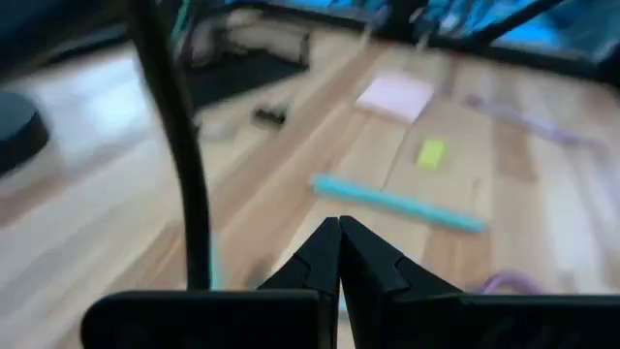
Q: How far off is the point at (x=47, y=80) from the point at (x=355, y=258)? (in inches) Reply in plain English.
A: The direct distance between the point at (x=355, y=258) and the point at (x=47, y=80) works out to 17.9 in.
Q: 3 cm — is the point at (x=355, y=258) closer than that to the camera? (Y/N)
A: N
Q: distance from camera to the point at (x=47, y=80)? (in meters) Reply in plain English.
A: Looking through the camera, the point at (x=47, y=80) is about 0.369 m away.
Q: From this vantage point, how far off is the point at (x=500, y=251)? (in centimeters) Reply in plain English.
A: Measured from the camera, the point at (x=500, y=251) is 23.0 cm away.
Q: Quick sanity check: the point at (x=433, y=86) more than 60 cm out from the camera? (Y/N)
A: N
